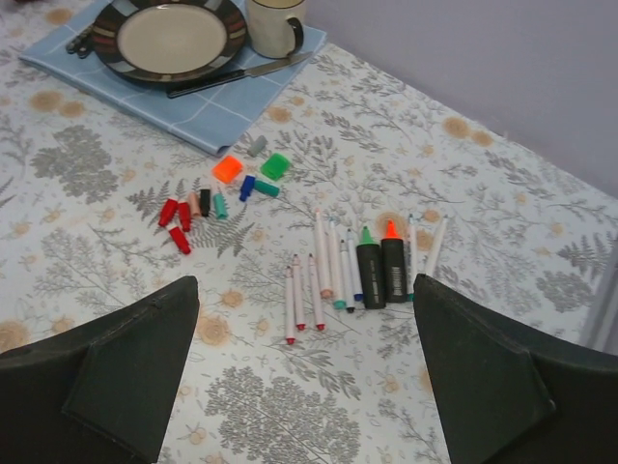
Prompt: How far are the gripper fingertips from the white pen at 319,313? No need to be exact. Don't use digits.
Response: Two hundred sixty-five millimetres

Prompt: Current distance from fingertips to the blue cloth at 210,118? No need to be exact. Don't use digits.
Response: Four hundred thirty-three millimetres

